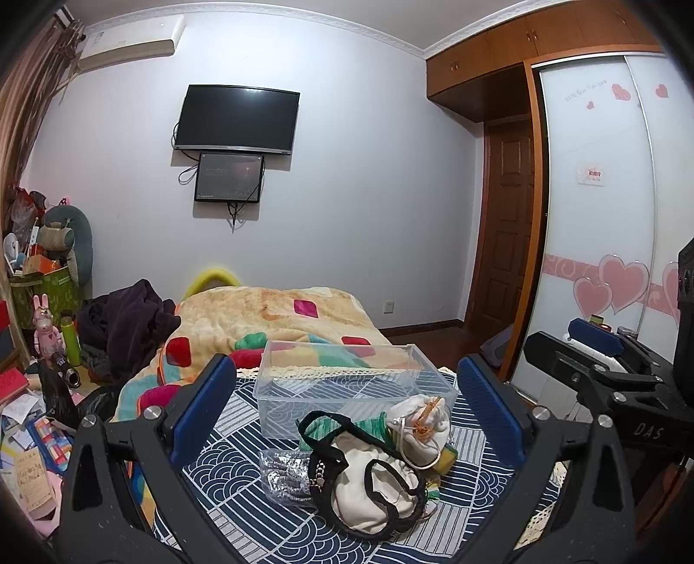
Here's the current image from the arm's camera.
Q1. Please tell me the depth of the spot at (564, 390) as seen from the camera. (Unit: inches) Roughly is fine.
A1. 25 in

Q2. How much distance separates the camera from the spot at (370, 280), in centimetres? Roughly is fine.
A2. 195 cm

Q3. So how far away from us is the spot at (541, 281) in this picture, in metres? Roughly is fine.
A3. 1.13 m

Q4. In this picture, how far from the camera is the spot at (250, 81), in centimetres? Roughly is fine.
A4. 127 cm

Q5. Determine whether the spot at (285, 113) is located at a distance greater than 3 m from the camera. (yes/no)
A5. No

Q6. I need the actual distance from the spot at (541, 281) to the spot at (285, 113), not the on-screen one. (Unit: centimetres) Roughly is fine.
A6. 174 cm

